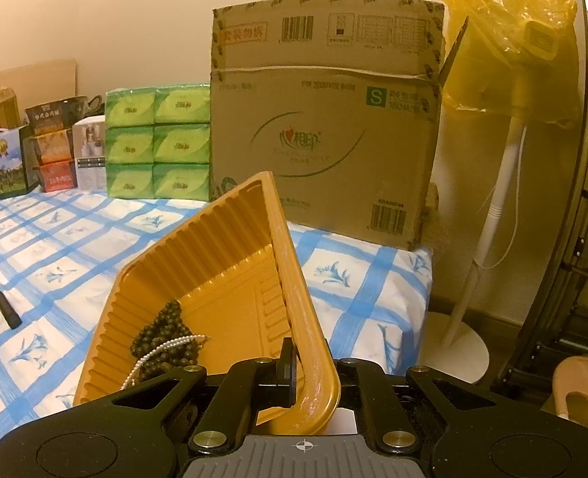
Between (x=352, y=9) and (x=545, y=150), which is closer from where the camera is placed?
(x=352, y=9)

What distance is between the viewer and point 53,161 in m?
0.687

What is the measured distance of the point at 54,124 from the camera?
2.134 ft

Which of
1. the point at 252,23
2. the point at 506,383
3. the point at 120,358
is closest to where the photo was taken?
the point at 120,358

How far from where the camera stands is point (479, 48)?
50.6 centimetres

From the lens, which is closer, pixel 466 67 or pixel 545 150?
pixel 466 67

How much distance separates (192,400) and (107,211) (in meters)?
0.638

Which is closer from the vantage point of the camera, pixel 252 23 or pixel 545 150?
pixel 252 23

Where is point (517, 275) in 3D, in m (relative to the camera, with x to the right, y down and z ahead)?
(0.747, 0.104, 0.885)

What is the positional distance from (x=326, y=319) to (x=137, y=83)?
1.480 metres

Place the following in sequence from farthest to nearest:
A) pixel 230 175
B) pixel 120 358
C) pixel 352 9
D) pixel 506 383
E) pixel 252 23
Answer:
pixel 506 383
pixel 230 175
pixel 252 23
pixel 352 9
pixel 120 358

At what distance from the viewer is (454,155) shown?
85.6 cm

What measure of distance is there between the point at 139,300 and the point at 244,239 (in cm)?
13.7

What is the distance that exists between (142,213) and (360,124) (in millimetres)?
430

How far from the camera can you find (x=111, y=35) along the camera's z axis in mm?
1233

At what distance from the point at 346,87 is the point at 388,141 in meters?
0.101

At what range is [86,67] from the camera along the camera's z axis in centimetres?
138.9

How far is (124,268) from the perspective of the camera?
13.13 inches

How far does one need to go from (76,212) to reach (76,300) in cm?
33.9

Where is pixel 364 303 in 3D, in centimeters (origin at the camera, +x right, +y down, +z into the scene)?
(8.3, 7.6, 37.3)

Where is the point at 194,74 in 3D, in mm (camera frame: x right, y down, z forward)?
(-405, -674, 1146)

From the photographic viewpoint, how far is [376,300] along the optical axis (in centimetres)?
37.7

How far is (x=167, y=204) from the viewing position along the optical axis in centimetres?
62.5
